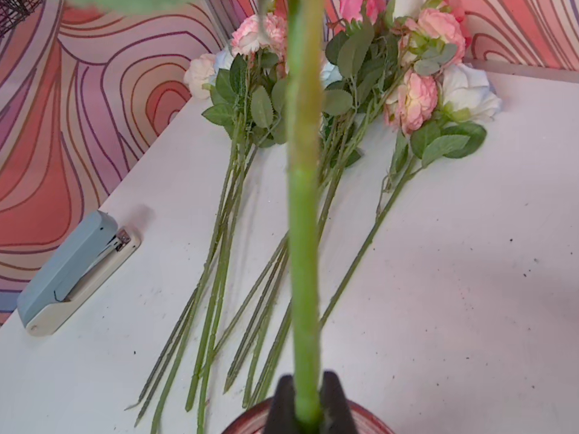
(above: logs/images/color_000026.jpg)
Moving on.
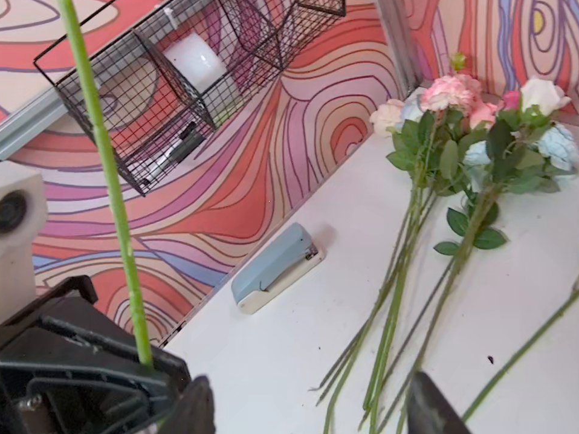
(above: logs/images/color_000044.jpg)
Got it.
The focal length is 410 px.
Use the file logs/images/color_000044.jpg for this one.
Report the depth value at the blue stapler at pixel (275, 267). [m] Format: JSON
{"value_m": 0.609}

